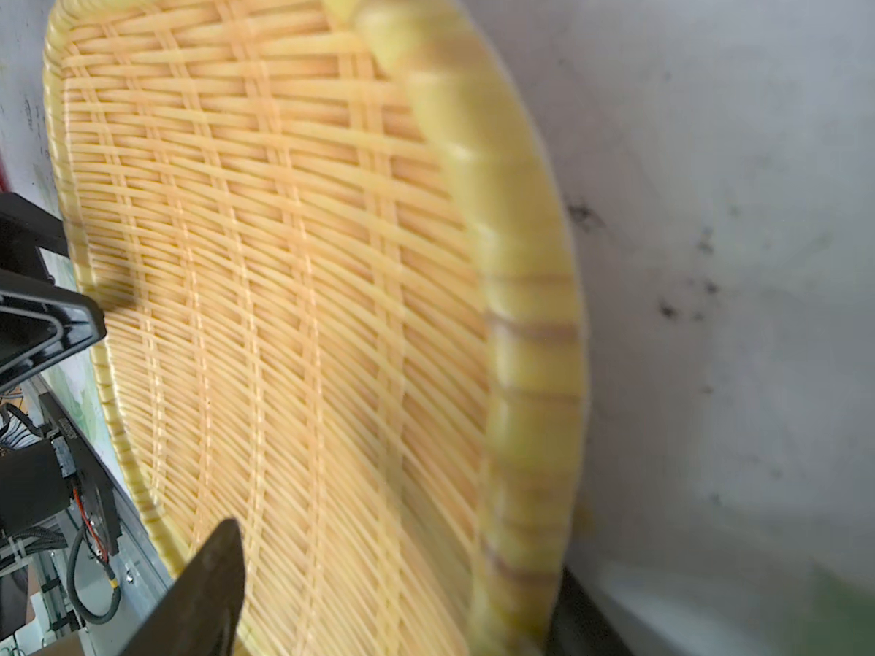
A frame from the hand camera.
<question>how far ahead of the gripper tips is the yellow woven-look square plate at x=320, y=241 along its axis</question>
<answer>30 mm</answer>
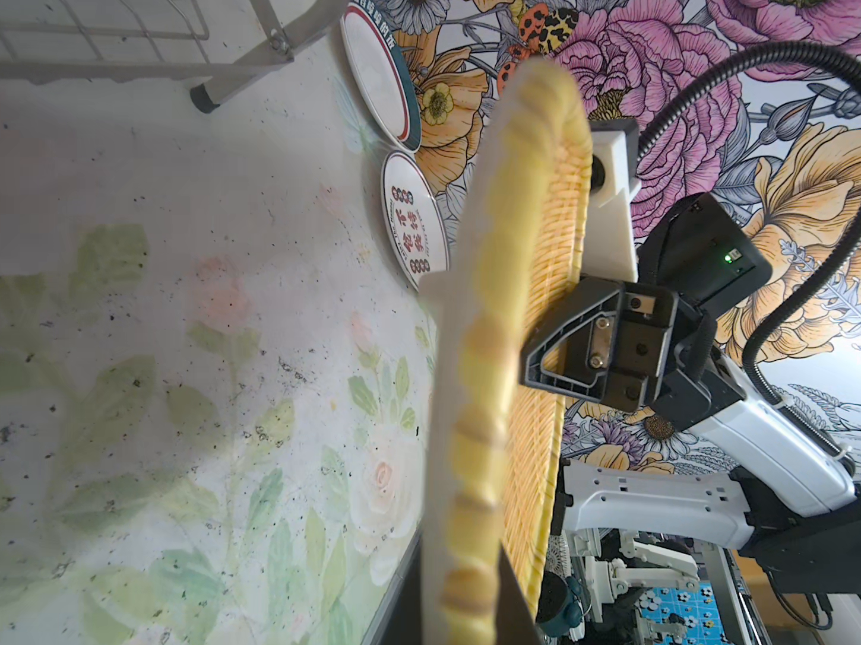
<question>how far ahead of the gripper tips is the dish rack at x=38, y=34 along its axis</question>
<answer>179 mm</answer>
